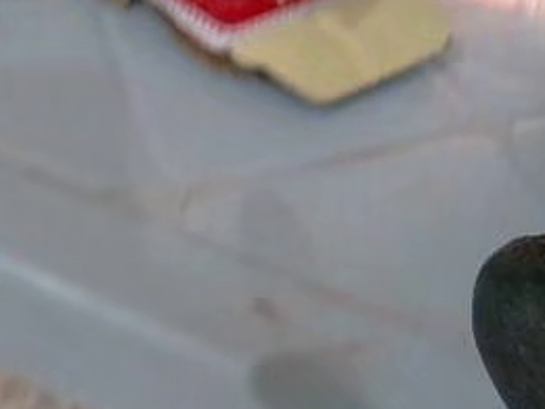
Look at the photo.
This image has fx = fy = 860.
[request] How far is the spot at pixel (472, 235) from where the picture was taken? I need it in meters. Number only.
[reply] 0.229
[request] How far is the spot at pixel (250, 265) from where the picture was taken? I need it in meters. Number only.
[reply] 0.207
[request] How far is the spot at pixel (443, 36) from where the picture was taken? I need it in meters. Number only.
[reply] 0.289
